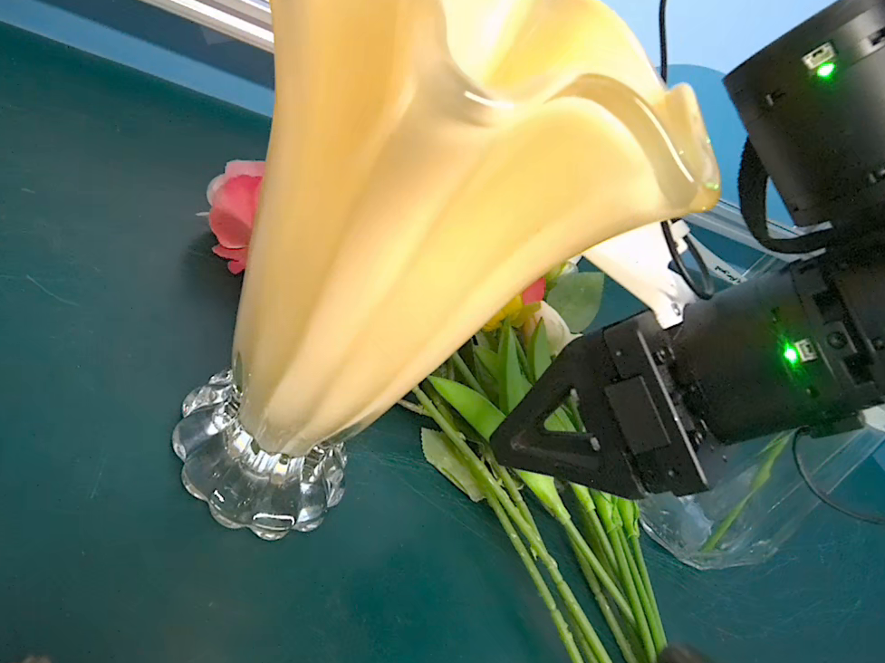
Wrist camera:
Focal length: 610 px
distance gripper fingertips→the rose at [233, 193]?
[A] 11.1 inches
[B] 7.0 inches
A
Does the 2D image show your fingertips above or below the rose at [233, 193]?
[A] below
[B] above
A
